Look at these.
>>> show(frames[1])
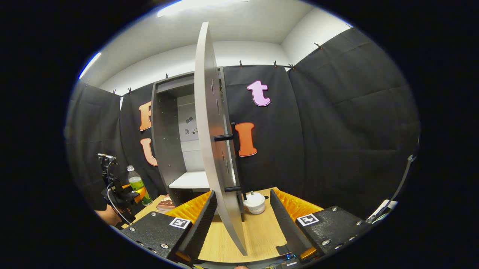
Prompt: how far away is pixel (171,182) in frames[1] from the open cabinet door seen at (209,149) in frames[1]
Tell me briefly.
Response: Looks like 55.6 cm.

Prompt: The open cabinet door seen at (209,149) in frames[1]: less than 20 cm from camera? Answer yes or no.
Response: Yes.

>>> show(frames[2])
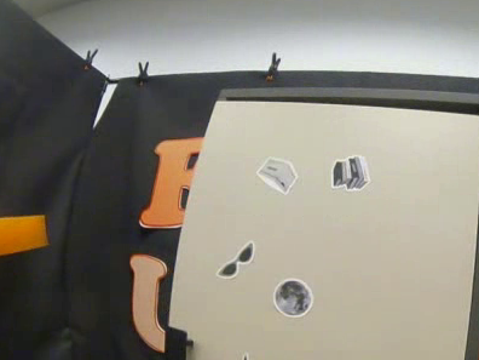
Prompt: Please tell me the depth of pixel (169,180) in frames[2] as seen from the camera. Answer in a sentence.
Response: Pixel (169,180) in frames[2] sits about 114.3 cm away.

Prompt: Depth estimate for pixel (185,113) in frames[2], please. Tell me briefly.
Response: Somewhere near 122.8 cm.

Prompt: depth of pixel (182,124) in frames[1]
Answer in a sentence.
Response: It's roughly 75.4 cm from the lens.

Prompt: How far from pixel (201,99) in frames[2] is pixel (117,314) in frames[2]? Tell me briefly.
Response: Around 78.7 cm.

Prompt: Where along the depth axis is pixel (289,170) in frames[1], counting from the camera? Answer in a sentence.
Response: It's 99.4 cm away.

